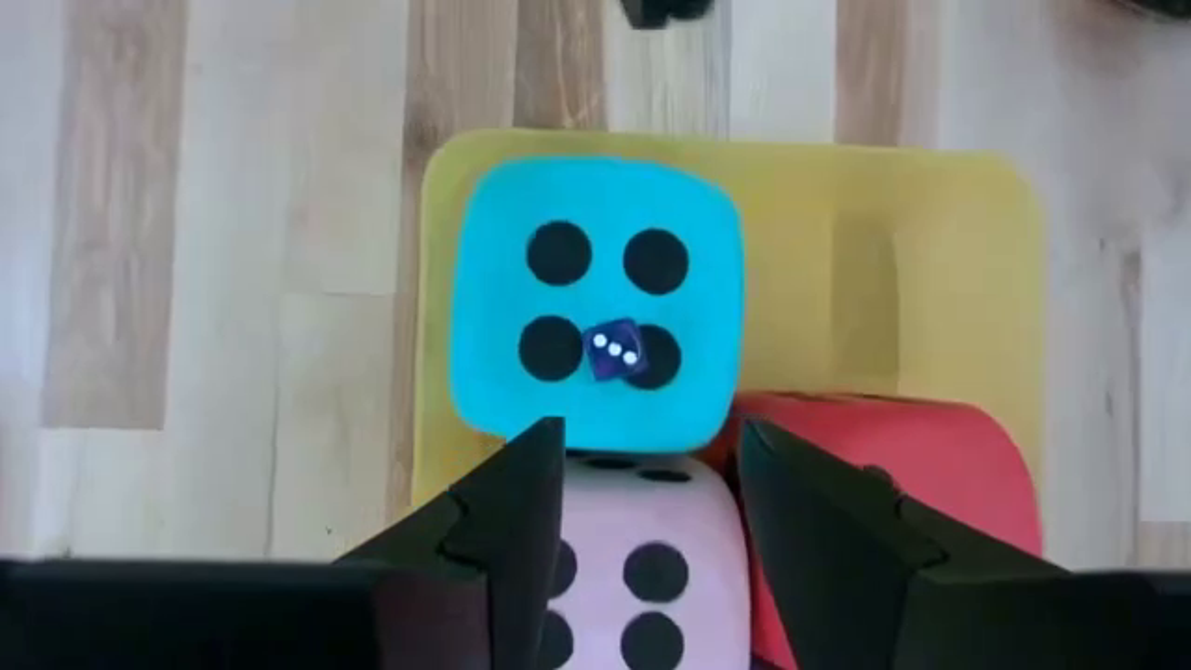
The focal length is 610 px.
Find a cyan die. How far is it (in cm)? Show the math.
Position in the image: (594, 306)
Edge pixels: (591, 450), (603, 156)
Size in the image = sqrt((603 - 591)**2 + (450 - 156)**2) = 294 px
True size ~ 7.8 cm
Distance from the camera = focal length * true size / size in the image = 610 * 7.8 / 294 = 16.2 cm
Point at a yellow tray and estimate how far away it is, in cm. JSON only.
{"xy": [931, 242], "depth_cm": 24.7}
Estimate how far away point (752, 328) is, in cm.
24.3
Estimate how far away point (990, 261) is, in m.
0.248
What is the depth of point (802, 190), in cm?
24.6
